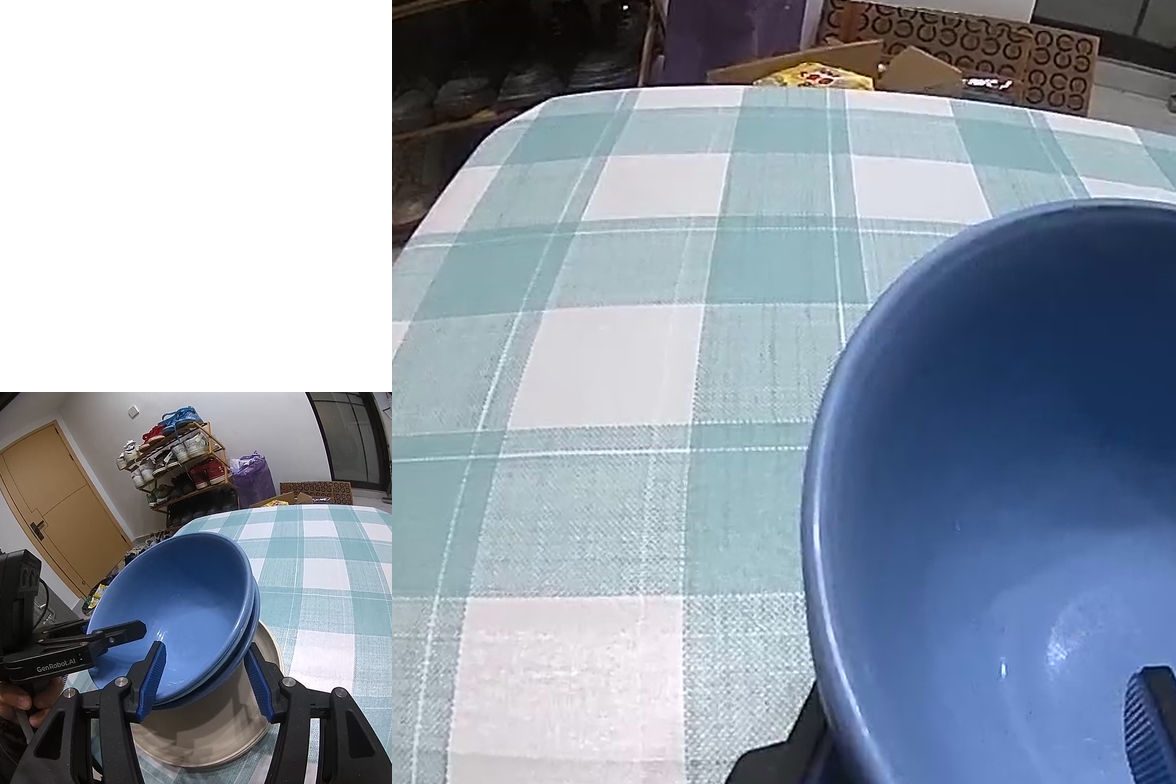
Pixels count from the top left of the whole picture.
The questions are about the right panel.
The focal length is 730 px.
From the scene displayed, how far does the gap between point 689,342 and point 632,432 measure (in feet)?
0.175

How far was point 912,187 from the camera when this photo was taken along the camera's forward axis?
16.15 inches

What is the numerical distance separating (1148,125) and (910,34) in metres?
0.889

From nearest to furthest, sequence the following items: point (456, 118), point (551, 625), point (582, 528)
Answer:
point (551, 625), point (582, 528), point (456, 118)

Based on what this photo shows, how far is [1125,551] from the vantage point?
6.47 inches

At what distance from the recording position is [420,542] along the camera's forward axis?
0.788ft

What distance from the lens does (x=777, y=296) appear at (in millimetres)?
332

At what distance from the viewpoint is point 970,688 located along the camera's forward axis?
0.453ft

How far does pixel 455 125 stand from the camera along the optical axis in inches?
40.21

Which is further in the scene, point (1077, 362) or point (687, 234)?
point (687, 234)

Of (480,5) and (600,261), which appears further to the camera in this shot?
(480,5)

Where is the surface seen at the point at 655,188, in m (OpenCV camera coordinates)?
(-0.078, -0.115, 0.405)

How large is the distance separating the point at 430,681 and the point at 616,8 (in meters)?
1.104

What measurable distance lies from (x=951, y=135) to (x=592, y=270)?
10.29 inches

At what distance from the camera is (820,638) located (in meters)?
0.086

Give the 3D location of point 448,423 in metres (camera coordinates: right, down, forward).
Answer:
(-0.141, 0.008, 0.280)

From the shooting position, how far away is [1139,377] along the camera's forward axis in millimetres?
163

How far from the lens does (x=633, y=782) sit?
183 millimetres

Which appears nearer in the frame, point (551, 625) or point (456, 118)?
point (551, 625)

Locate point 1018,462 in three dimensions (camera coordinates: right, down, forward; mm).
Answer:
(54, 16, 160)

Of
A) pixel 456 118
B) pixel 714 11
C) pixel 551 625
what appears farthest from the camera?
pixel 456 118

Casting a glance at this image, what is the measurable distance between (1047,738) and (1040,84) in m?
1.251

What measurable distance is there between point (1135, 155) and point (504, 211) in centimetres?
42.8
